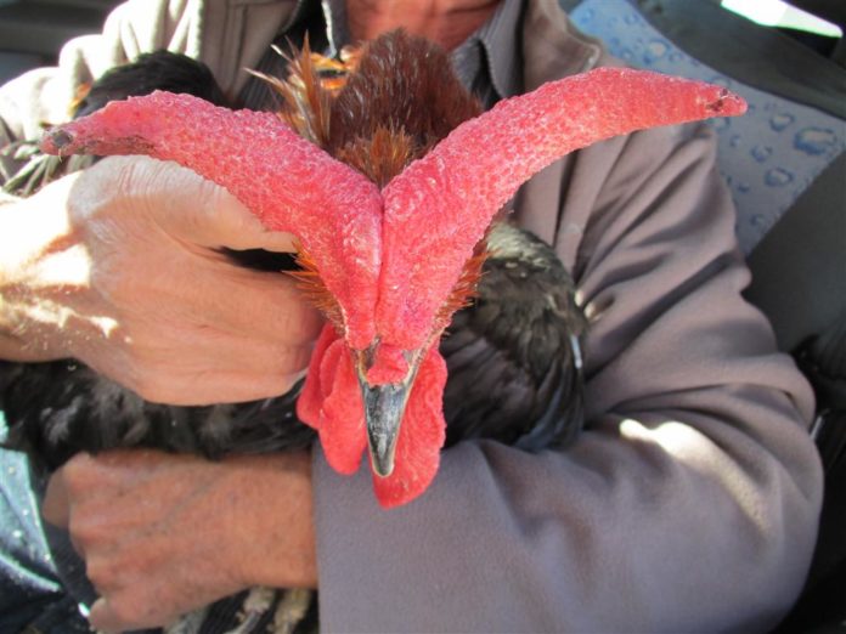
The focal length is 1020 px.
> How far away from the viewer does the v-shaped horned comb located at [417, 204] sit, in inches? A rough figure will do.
11
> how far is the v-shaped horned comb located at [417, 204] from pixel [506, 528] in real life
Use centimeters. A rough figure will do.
15
